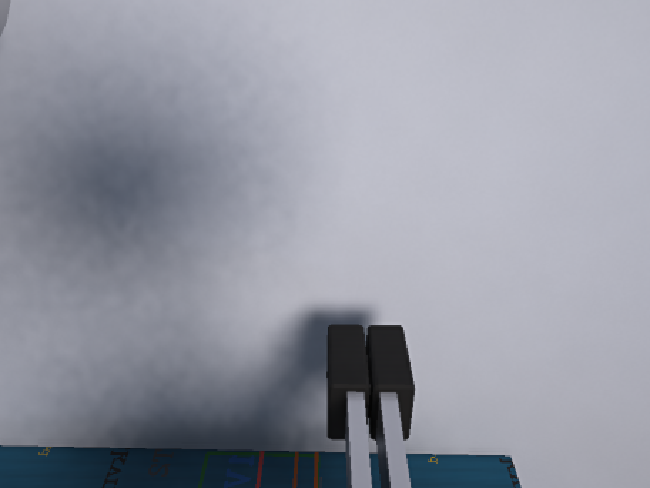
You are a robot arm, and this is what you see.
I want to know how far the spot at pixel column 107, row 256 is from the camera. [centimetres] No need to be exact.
The depth is 13 centimetres.
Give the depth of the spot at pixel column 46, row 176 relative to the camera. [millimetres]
Around 116 millimetres.
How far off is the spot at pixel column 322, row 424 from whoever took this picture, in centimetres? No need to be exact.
About 16 centimetres.
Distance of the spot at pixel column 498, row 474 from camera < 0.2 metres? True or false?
True
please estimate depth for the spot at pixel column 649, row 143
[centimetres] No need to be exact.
About 11 centimetres.
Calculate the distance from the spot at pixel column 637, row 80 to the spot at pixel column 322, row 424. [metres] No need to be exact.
Roughly 0.12 metres.
